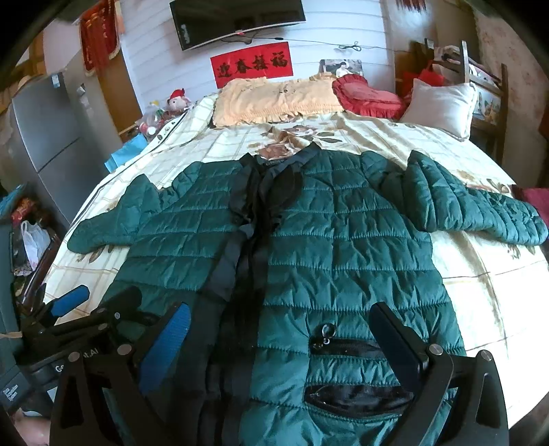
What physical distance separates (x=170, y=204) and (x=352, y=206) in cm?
31.4

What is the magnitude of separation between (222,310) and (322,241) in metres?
0.134

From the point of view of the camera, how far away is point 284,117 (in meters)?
0.890

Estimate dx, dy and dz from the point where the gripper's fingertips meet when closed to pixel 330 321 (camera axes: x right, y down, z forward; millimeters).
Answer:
(46, 31, 44)

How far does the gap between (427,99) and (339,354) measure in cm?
108.9

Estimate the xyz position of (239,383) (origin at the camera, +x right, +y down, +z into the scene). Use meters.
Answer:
(-0.030, 0.113, 0.143)

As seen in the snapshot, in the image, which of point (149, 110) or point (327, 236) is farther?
point (149, 110)

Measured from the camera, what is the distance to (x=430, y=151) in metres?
0.419

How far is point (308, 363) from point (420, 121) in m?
0.999

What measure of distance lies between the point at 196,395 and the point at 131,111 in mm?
1847

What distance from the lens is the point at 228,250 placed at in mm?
240

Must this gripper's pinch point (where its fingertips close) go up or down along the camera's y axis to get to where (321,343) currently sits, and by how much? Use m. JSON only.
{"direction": "down", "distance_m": 0.048}

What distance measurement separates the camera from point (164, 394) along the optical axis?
132mm

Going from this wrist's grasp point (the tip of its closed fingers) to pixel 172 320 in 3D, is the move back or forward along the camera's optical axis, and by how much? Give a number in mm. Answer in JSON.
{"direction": "back", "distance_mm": 43}

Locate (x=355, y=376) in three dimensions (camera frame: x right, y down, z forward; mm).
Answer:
(63, 106, 137)

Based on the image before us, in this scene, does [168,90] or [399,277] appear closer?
[399,277]

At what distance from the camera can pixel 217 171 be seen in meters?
0.405

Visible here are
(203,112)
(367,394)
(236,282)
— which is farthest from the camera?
(203,112)

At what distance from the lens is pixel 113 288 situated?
0.248 meters

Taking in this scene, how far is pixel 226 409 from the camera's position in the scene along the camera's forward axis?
130mm

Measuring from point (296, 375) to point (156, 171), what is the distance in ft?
2.294

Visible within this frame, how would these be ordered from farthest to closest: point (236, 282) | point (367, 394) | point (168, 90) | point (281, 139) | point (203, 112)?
point (168, 90) → point (203, 112) → point (281, 139) → point (236, 282) → point (367, 394)

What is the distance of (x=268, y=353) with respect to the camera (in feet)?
0.525

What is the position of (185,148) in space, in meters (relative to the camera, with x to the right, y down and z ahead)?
(-0.349, -0.363, 0.697)

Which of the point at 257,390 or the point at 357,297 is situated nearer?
the point at 257,390

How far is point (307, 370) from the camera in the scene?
5.84 inches

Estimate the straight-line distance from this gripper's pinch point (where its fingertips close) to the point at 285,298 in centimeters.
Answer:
6.9
